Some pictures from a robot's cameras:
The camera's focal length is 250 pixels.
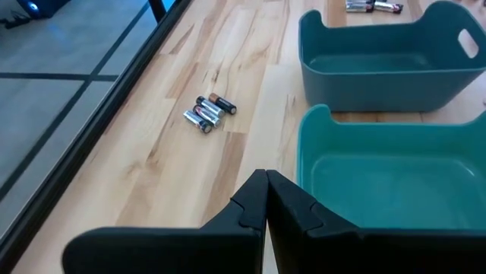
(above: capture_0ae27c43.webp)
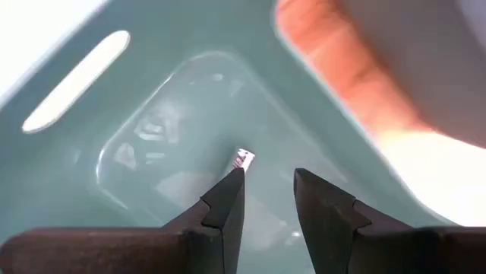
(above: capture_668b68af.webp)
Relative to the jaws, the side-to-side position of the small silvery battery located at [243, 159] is 1.1 cm left.
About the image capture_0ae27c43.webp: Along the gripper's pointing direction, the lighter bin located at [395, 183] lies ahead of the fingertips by 13.2 cm.
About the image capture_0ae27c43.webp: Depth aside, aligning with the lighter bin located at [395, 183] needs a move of 14.9 cm right and 7.6 cm down.
